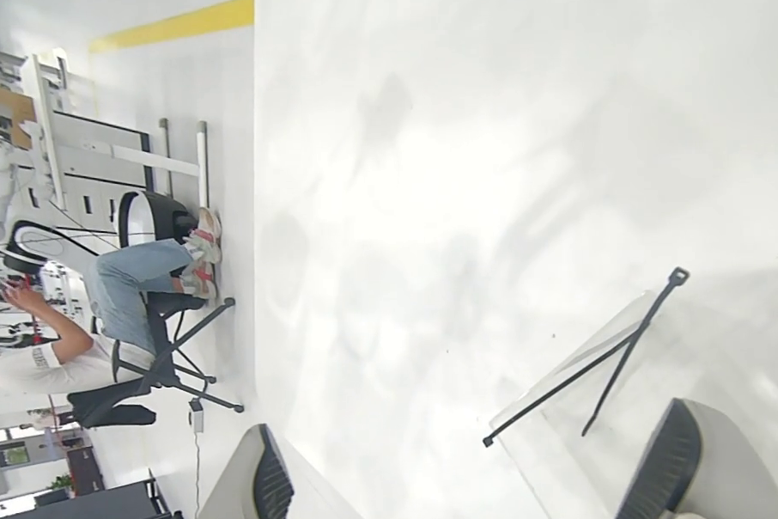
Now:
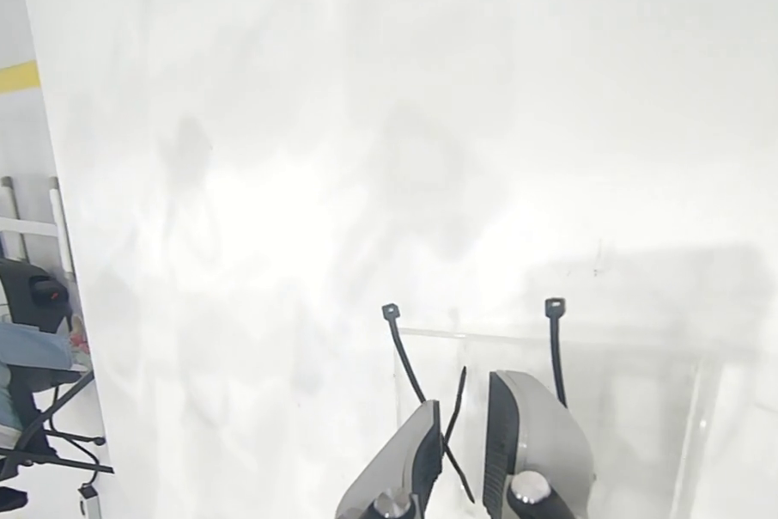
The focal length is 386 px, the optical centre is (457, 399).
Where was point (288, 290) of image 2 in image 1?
[460, 244]
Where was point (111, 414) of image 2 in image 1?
[263, 338]
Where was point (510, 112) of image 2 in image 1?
[752, 88]
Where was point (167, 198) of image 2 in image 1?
[357, 152]
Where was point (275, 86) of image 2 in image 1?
[490, 50]
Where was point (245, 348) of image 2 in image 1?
[404, 293]
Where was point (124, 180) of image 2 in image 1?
[318, 131]
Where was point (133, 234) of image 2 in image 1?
[316, 181]
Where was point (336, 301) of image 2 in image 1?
[509, 259]
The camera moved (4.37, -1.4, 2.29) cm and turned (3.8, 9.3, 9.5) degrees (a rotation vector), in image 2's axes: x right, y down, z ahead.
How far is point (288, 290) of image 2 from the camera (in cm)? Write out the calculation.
Match in image 1: (460, 244)
Lens distortion: small
With the camera's turn undone = (460, 244) rotated by (-3.8, -9.3, -9.5) degrees = (374, 277)
Disparity in x = 374 − 288 = 86 px
Pixels from centre = 374 − 457 = -83 px
Depth = (focal length × move right − pixels from centre × move ahead) ÷ disparity = (386 × 4.37 − (-83) × 2.29) ÷ 86 = (1686.82 − (-190.07)) ÷ 86 = 1876.89 ÷ 86 = 21.8 cm
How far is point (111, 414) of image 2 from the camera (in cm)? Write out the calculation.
Match in image 1: (263, 338)
Lens distortion: small
With the camera's turn undone = (263, 338) rotated by (-3.8, -9.3, -9.5) degrees = (172, 400)
Disparity in x = 172 − 111 = 61 px
Pixels from centre = 172 − 457 = -285 px
Depth = (focal length × move right − pixels from centre × move ahead) ÷ disparity = (386 × 4.37 − (-285) × 2.29) ÷ 61 = (1686.82 − (-652.65)) ÷ 61 = 2339.47 ÷ 61 = 38.4 cm
